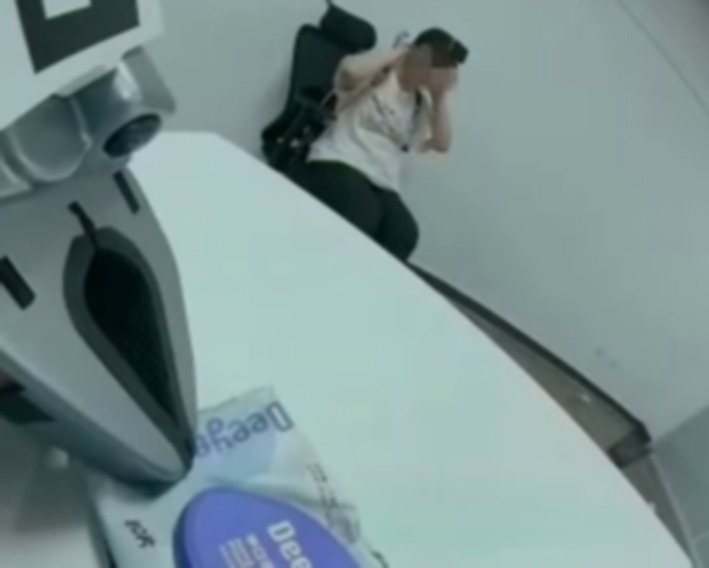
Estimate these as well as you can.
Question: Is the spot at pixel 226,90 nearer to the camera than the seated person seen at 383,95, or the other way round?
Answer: the seated person seen at 383,95

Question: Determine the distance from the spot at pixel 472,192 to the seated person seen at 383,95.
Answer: approx 105 centimeters

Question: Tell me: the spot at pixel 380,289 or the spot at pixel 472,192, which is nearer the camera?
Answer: That would be the spot at pixel 380,289.

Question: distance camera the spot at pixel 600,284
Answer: About 287 centimeters from the camera.

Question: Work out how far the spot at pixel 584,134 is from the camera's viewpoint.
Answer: It's 236 centimeters away.

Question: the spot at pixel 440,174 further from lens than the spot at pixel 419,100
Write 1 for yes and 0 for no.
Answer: 1

